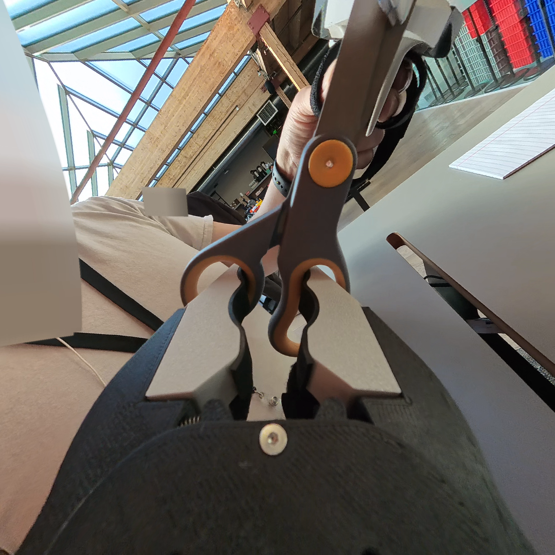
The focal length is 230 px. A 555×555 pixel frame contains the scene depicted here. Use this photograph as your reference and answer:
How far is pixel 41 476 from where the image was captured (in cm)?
17.2

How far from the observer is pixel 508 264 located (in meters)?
0.221

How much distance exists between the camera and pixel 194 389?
0.209 ft

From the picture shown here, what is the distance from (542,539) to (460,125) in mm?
3912

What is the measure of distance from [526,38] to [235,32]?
406.6 cm

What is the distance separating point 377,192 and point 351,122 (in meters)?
3.552

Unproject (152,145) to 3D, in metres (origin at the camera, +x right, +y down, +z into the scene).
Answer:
(-2.613, -2.770, 4.877)

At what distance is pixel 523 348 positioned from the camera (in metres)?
0.172

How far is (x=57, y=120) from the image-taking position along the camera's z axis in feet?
16.382

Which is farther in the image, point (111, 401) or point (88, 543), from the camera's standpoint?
point (111, 401)

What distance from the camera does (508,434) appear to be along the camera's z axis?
0.148 meters

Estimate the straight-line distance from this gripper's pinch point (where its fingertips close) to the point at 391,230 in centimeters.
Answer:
32.2

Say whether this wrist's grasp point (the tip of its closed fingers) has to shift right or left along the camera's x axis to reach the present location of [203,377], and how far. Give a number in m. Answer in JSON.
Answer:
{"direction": "left", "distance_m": 0.020}

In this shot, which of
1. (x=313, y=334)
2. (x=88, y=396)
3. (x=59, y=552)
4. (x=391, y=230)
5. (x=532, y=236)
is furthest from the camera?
(x=391, y=230)

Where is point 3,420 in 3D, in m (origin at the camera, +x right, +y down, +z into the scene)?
(-0.204, 0.106, 0.173)

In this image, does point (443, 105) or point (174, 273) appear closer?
point (174, 273)

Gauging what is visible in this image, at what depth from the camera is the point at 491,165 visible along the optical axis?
1.076 ft

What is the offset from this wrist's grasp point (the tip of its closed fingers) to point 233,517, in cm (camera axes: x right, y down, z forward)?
(-0.6, 5.5, -11.3)

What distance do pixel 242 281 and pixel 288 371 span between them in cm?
24.6

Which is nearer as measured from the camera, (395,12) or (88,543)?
(88,543)

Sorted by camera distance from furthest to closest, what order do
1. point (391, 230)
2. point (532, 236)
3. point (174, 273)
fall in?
1. point (391, 230)
2. point (174, 273)
3. point (532, 236)

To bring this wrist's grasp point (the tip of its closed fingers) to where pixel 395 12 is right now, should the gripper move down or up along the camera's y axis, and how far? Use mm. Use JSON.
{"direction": "up", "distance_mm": 83}

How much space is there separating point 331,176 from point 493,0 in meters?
4.317

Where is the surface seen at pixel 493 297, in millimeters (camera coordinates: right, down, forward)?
(194, 18, 209)

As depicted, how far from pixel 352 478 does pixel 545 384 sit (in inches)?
7.91

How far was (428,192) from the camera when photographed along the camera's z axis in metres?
0.397

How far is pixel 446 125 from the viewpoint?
10.125 ft
